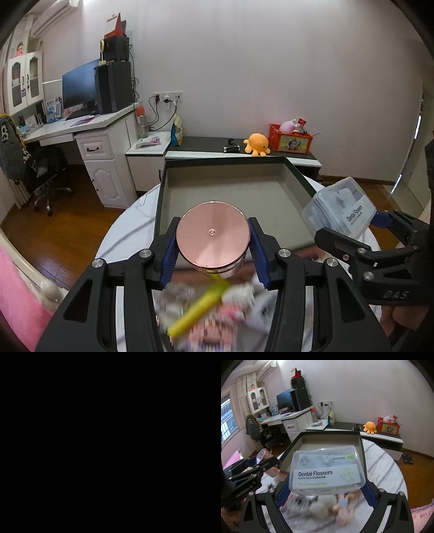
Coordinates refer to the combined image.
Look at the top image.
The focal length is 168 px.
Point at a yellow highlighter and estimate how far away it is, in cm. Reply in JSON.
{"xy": [198, 311], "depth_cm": 14.8}
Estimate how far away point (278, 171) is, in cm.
39.2
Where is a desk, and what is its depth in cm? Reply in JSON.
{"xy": [81, 126], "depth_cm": 78.9}
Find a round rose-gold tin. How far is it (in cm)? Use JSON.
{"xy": [213, 237], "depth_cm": 9.6}
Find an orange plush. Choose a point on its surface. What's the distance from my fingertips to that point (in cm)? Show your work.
Where the fingertips would meet: pixel (212, 221), depth: about 13.1 cm
Orange plush: pixel (256, 143), depth: about 112.3 cm
Ahead = object depth - fingertip depth = 112.3 - 13.1 = 99.2 cm
Right of the fingertips: about 30.6 cm
Down from the fingertips: about -27.8 cm
Distance = sqrt(ahead^2 + right^2 + down^2) = sqrt(99.2^2 + 30.6^2 + (-27.8)^2) = 107.5 cm
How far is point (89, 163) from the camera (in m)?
0.939
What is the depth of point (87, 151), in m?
0.885
